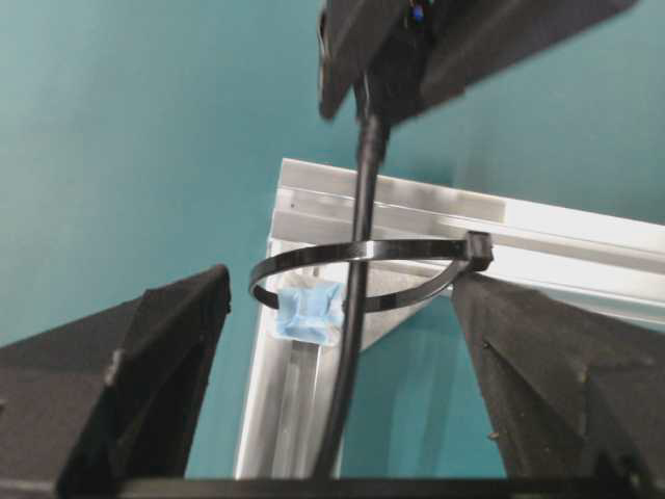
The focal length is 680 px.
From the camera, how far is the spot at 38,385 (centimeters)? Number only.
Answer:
7.8
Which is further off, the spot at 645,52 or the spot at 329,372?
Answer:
spot at 645,52
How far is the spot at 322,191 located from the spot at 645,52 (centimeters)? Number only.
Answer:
16.0
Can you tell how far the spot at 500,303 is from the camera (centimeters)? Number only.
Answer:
12.1
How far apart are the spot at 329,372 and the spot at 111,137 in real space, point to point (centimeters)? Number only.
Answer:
11.4
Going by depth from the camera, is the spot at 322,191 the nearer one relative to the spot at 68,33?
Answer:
yes
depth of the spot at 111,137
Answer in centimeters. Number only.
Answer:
23.4
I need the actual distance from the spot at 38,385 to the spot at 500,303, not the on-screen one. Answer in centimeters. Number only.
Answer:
7.8
